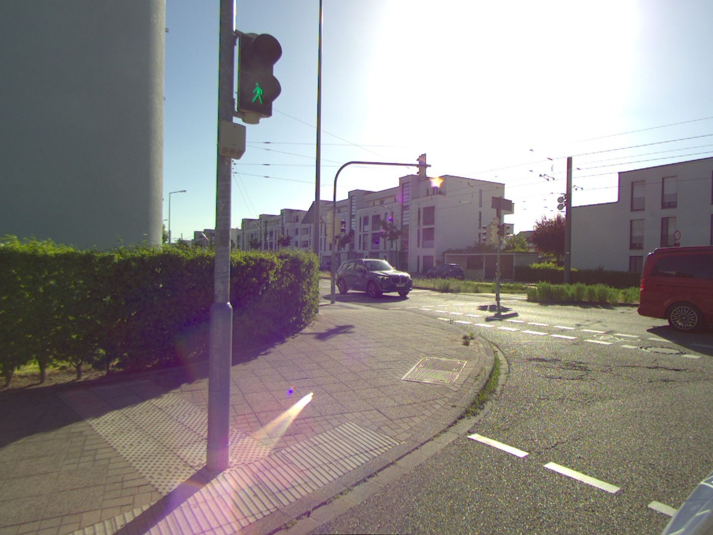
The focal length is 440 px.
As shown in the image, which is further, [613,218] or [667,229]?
[613,218]

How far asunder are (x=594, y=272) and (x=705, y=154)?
10.5m

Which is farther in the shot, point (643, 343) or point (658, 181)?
point (658, 181)

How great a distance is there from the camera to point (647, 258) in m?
10.4

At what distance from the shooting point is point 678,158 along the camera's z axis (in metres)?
31.2

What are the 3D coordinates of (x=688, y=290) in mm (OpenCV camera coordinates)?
(7817, 504, 9577)

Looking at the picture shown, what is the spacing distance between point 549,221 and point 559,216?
174 cm

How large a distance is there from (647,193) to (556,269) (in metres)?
8.60

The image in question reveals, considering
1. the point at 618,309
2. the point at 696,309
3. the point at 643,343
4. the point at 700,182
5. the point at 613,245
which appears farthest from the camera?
the point at 613,245

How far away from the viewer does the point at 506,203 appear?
6207 cm

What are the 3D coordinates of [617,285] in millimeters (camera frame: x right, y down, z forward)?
(11071, 671, 17151)

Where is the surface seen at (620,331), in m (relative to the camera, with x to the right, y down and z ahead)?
(6.03, 1.32, 9.24)

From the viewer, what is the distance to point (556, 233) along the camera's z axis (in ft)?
143

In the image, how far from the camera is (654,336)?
868 cm

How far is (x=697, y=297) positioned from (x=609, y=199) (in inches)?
1207

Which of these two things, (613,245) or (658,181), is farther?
(613,245)

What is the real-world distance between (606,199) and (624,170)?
252cm

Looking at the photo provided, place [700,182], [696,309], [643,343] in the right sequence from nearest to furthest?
[643,343], [696,309], [700,182]

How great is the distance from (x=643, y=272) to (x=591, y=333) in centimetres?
289

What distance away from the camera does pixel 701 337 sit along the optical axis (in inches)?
329

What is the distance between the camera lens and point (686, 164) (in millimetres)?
30701

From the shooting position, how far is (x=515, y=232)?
7776 centimetres

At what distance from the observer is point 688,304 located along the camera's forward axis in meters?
9.65
